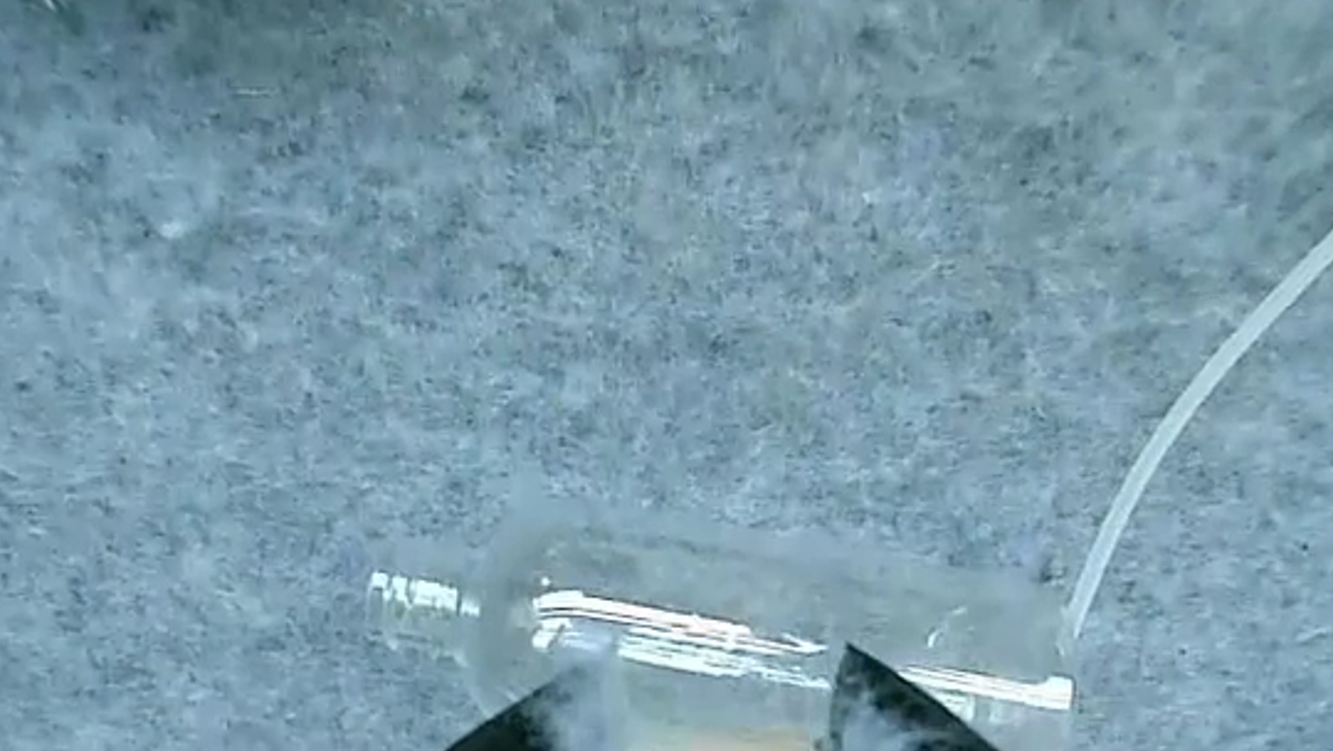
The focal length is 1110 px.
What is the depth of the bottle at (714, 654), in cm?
20.7
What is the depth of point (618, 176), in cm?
16.9
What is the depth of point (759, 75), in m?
0.16
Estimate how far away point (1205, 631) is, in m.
0.20
